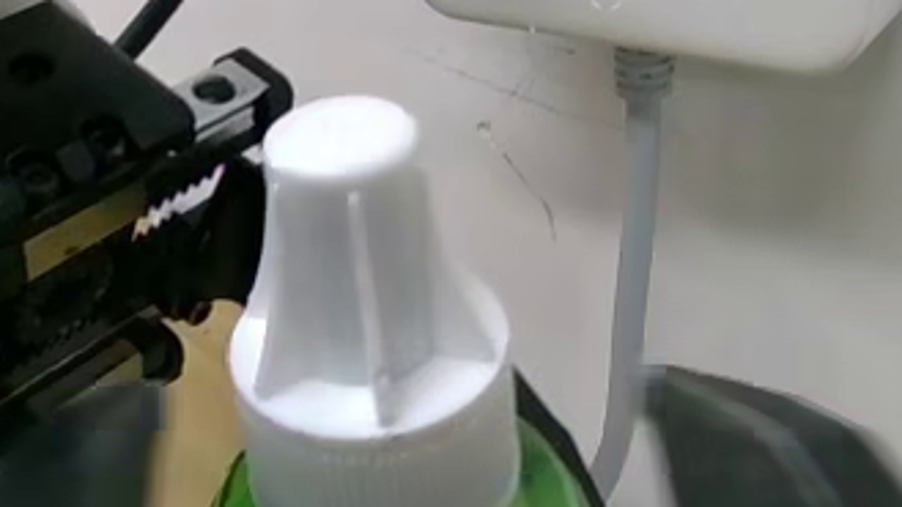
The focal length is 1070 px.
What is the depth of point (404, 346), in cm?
8.8
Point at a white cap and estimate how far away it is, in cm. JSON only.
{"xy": [366, 352], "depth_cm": 8.8}
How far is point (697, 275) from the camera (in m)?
0.259
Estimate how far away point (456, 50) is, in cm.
29.0
